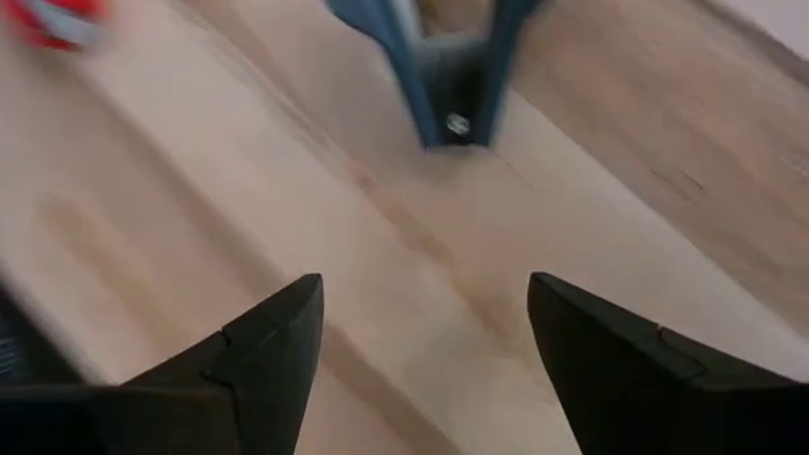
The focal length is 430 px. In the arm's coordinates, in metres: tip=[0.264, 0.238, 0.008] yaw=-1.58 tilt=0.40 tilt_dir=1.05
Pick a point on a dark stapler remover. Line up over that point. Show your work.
Dark stapler remover: at (444, 56)
Where the gripper would land: (452, 269)
Error right in the picture ≈ 0.001 m
Error up in the picture ≈ 0.057 m
Picture right, in the arm's axes = (cos(yaw), sin(yaw)) = (cos(-1.58), sin(-1.58)) = (-0.009, -1.000)
Picture up, in the arm's axes = (-sin(yaw), cos(yaw)) = (1.000, -0.009)
Move = error right · picture right + error up · picture up = 0.001 · (-0.009, -1.000) + 0.057 · (1.000, -0.009) = (0.057, -0.002) m
Target = tip + move = (0.264, 0.238) + (0.057, -0.002) = (0.321, 0.236) m
Length of the move = √(0.057² + (-0.002)²) = 0.057 m
Lined up before the move (within 0.02 m)? 0.057 ≥ 0.02, so no
